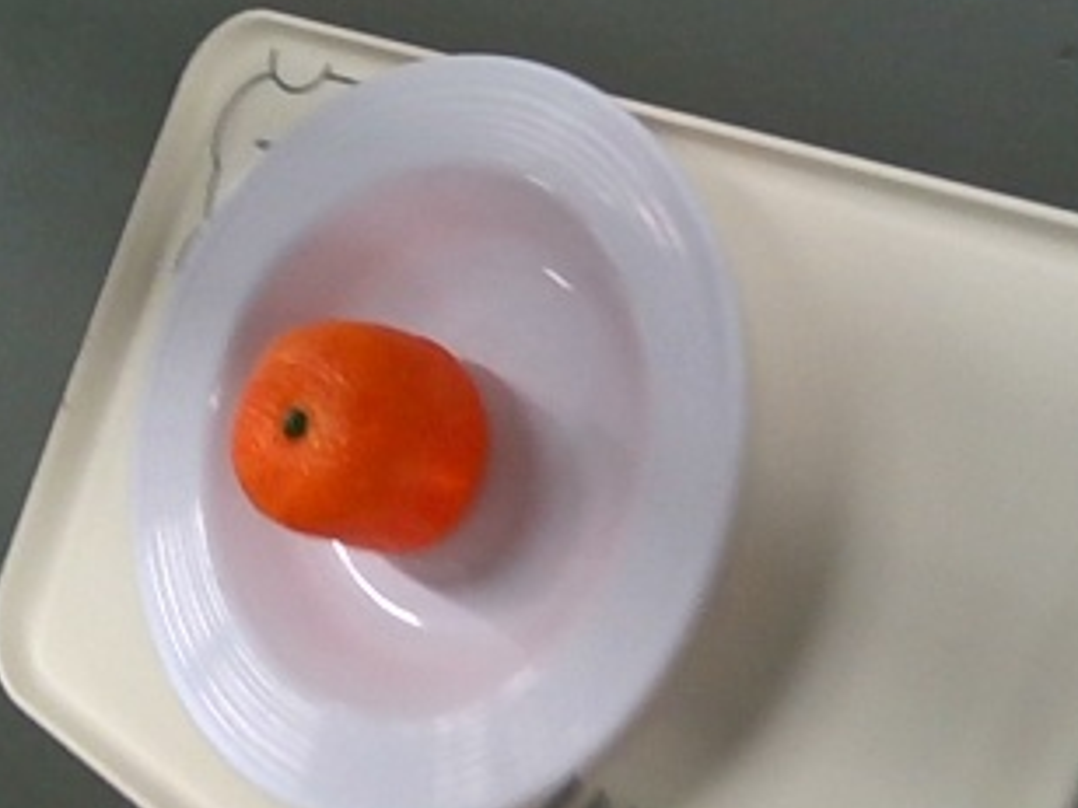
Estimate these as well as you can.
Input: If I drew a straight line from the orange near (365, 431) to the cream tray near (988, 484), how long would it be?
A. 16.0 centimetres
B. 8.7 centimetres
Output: A
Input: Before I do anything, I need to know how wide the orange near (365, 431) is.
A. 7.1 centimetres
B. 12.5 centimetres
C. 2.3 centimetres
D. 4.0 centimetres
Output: A
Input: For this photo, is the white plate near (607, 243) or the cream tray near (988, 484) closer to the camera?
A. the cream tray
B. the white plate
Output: A
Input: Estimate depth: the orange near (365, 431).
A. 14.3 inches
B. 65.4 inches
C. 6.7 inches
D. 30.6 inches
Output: A
